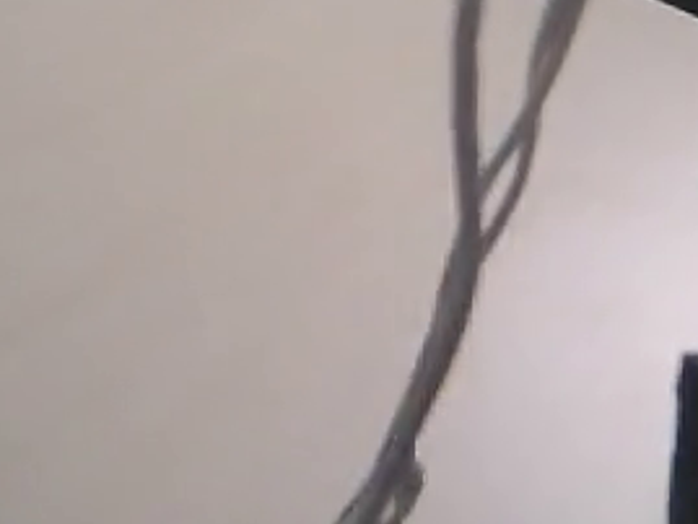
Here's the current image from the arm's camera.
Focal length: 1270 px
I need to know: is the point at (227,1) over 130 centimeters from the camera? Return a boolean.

false

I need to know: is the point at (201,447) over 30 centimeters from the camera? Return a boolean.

true

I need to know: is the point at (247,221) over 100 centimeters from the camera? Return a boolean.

false

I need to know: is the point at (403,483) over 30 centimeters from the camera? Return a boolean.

true

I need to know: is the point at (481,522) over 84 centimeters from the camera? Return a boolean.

false

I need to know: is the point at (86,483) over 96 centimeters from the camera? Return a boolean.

false

